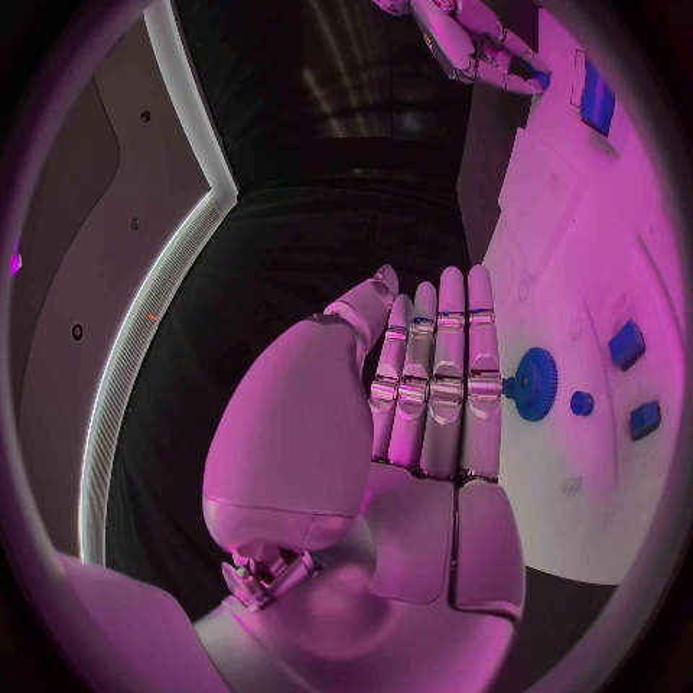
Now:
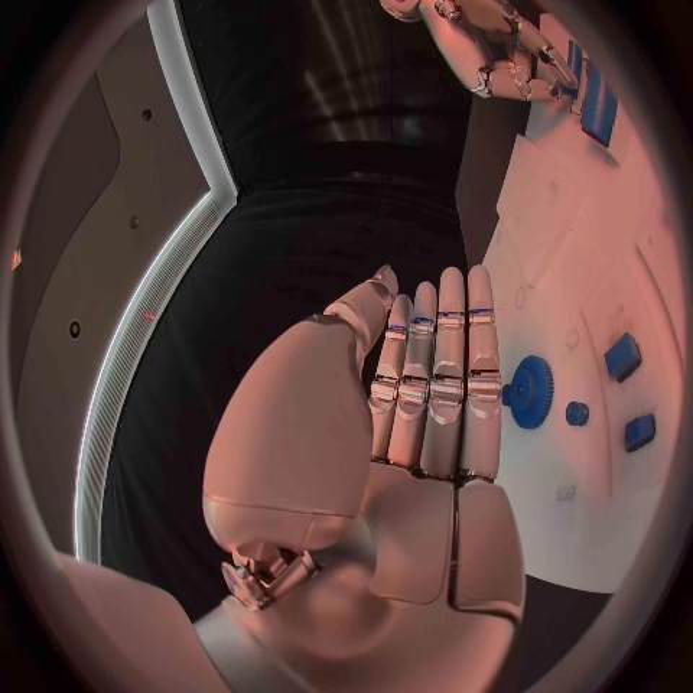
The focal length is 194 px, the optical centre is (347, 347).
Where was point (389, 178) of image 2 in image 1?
[389, 174]
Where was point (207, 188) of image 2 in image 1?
[207, 188]
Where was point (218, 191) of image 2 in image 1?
[219, 190]
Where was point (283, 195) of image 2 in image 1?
[284, 193]
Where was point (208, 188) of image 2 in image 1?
[209, 188]
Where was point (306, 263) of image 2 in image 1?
[308, 260]
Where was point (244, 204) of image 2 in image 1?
[245, 203]
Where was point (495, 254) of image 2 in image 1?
[498, 247]
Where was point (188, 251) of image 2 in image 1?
[189, 251]
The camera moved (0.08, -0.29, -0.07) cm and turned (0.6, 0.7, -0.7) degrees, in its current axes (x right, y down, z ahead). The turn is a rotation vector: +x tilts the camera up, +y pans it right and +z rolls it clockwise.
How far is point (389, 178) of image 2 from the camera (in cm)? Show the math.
Same point in image 1: (389, 174)
Lens distortion: too large to triangulate
Depth ≈ 107.3 cm
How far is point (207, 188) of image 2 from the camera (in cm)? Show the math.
Same point in image 1: (207, 188)
Lens distortion: too large to triangulate
Depth ≈ 106.6 cm
